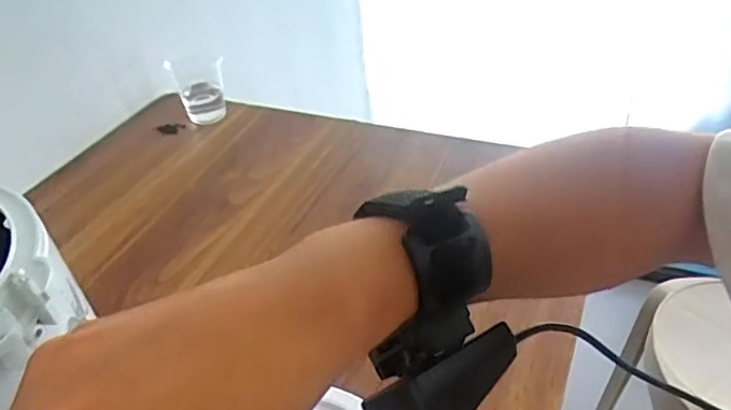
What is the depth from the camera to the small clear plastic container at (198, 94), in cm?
80.1
